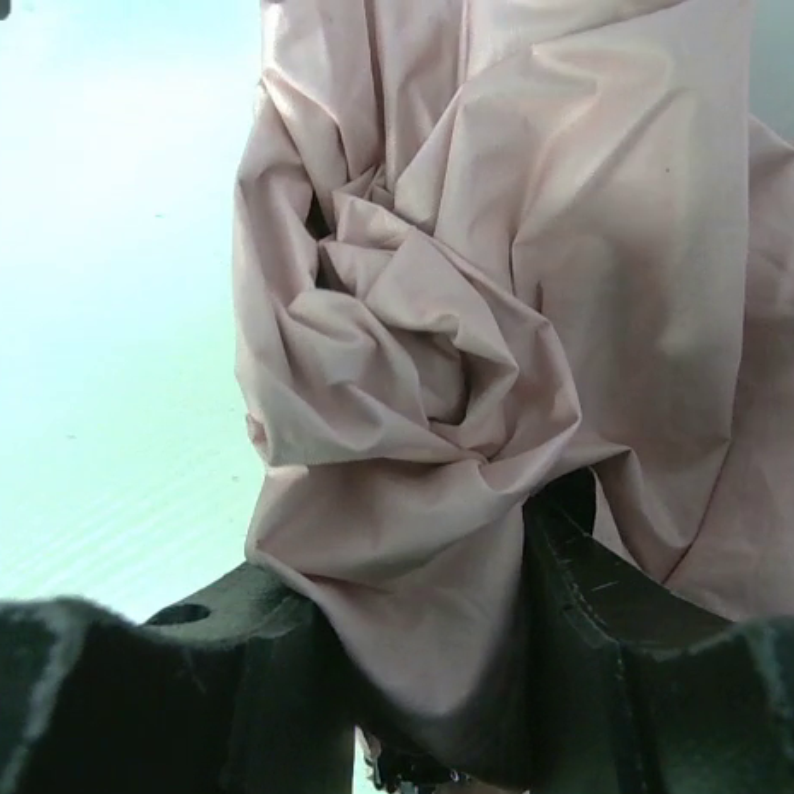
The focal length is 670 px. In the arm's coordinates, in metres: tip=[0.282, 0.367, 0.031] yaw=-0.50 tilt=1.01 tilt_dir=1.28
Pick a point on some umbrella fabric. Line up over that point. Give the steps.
Umbrella fabric: at (405, 514)
Going straight down, the gripper lands at: (436, 486)
Error right in the picture ≈ 0.015 m (measured parallel to the ground, though from here the point appears left of the landing spot)
Error up in the picture ≈ -0.002 m
Picture right, in the arm's axes = (cos(yaw), sin(yaw)) = (cos(-0.50), sin(-0.50)) = (0.878, -0.479)
Picture up, in the arm's axes = (-sin(yaw), cos(yaw)) = (0.479, 0.878)
Move = error right · picture right + error up · picture up = 0.015 · (0.878, -0.479) + (-0.002) · (0.479, 0.878) = (0.012, -0.009) m
Target = tip + move = (0.282, 0.367) + (0.012, -0.009) = (0.294, 0.358) m
Length of the move = √(0.012² + (-0.009)²) = 0.015 m
Lined up before the move (within 0.02 m)? 0.015 < 0.02, so yes
